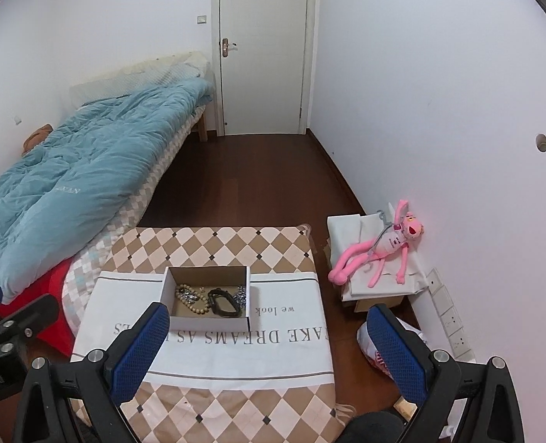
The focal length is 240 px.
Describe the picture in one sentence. A gripper with blue-padded fingers faces an open box of beaded items on a patterned mat, in a small room with a bed, a door and a plush toy.
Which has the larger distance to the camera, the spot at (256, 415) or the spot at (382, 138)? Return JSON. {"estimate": "spot at (382, 138)"}
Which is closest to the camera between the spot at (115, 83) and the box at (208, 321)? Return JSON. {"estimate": "box at (208, 321)"}
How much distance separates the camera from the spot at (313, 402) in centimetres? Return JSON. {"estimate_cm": 33.3}
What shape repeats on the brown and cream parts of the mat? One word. Diamonds
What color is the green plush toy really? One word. Pink
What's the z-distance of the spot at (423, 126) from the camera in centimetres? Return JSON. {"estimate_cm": 73.6}
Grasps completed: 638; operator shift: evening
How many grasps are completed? 638 grasps
